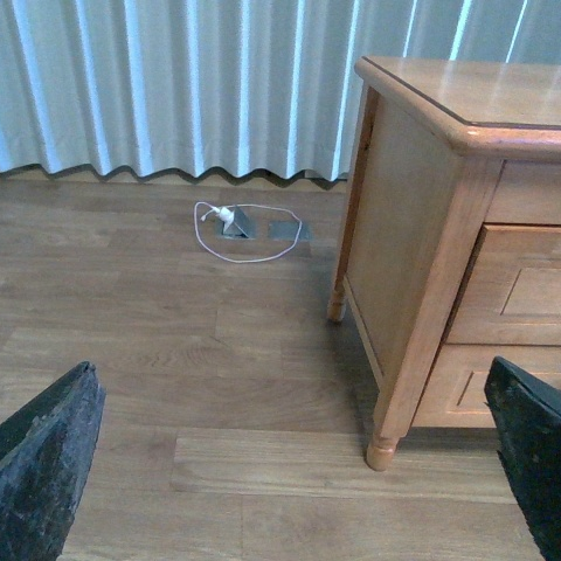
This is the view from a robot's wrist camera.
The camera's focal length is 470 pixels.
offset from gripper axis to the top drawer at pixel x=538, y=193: right by 26.4 cm / down by 6.9 cm
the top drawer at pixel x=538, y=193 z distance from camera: 42.7 cm
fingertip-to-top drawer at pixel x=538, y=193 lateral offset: right by 26.4 cm
